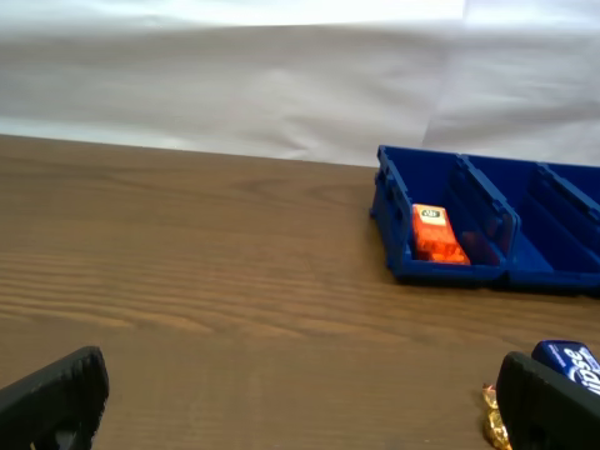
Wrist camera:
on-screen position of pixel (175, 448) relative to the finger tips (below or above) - below
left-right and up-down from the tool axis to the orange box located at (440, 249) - right 124 millimeters; down 120 millimeters
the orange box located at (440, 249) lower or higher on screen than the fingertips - higher
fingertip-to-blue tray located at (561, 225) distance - 442 millimeters
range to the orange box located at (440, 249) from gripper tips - 326 millimeters
